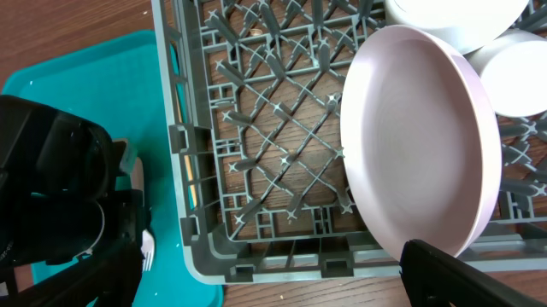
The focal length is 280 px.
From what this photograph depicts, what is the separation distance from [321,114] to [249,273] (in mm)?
202

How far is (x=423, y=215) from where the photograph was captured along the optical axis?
0.220 metres

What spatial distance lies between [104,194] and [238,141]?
0.529 ft

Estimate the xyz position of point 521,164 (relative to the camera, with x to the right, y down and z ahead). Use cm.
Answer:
(27.3, 1.3, 29.9)

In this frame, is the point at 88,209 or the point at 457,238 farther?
the point at 88,209

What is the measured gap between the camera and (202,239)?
306mm

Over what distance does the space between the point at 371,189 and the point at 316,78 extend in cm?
14.9

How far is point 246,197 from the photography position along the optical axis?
0.359m

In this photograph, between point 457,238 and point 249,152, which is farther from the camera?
point 249,152

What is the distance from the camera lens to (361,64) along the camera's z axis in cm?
25.5

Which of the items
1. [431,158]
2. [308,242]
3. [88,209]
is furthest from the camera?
[308,242]

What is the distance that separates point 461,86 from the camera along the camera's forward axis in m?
0.159

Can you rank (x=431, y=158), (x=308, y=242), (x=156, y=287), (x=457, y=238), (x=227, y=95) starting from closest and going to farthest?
1. (x=457, y=238)
2. (x=431, y=158)
3. (x=308, y=242)
4. (x=227, y=95)
5. (x=156, y=287)

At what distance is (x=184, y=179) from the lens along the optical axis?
0.283 m

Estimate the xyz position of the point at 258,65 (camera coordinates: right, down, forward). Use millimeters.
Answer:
(-16, -112, 355)

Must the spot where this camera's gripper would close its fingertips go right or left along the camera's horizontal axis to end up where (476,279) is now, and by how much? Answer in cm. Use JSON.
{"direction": "right", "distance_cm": 4.8}

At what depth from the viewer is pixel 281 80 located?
1.153 feet

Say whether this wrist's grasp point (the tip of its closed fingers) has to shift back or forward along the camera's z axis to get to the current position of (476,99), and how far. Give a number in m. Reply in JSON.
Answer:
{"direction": "forward", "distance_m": 0.044}

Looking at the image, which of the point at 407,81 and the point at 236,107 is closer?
the point at 407,81

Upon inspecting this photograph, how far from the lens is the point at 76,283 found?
64 mm

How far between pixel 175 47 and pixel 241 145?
0.139m

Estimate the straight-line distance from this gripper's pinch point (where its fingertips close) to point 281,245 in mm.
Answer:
266

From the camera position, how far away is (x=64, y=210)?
229 millimetres

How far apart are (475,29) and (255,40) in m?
0.228

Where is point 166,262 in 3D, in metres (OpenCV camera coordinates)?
(-0.149, 0.156, 0.392)

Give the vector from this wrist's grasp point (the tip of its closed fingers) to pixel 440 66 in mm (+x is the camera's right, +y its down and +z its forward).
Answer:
(112, -92, 86)

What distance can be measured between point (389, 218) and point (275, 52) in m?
0.233
